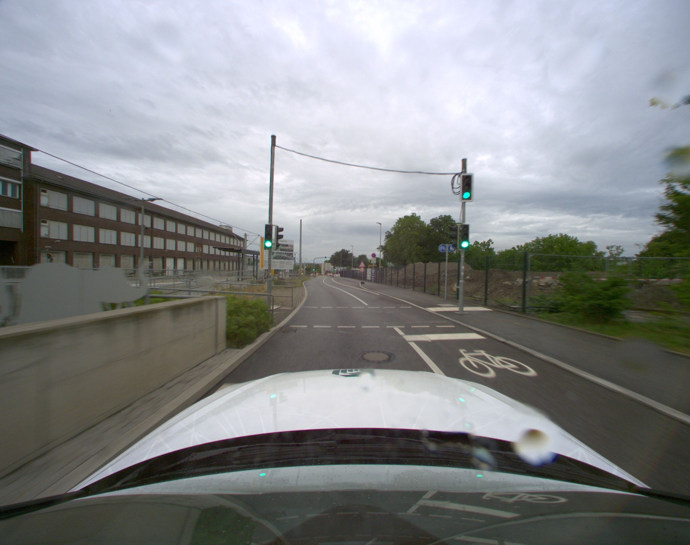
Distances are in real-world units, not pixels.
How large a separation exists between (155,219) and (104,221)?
12390 millimetres

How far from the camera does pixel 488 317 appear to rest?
803 cm

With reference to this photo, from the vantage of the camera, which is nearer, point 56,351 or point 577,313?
point 56,351

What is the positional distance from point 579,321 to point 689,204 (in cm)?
626

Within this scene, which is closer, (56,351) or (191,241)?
(56,351)

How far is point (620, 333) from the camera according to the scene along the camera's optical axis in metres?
5.82

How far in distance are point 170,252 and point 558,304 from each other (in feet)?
244

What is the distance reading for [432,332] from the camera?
6283 mm

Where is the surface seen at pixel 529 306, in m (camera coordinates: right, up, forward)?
(5.93, -1.17, 8.50)

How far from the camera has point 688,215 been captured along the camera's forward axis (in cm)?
874

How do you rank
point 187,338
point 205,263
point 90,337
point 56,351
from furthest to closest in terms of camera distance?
point 205,263, point 187,338, point 90,337, point 56,351

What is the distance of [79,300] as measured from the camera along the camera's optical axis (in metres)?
4.58

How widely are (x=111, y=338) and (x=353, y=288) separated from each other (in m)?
21.4

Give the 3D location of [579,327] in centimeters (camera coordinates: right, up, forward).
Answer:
(565, -137, 635)

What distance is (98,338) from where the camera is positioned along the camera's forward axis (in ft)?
8.12

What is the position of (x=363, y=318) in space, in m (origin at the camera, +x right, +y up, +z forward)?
(0.46, -1.55, 8.60)

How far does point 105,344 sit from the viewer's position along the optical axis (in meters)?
2.54

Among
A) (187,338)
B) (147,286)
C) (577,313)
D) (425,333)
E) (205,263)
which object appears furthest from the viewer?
(205,263)

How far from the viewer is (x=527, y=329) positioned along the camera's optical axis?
20.9 feet

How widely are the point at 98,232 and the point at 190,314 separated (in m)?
58.5

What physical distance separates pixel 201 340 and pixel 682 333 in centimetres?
969

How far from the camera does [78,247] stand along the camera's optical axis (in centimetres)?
4145

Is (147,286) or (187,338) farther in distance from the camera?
(147,286)
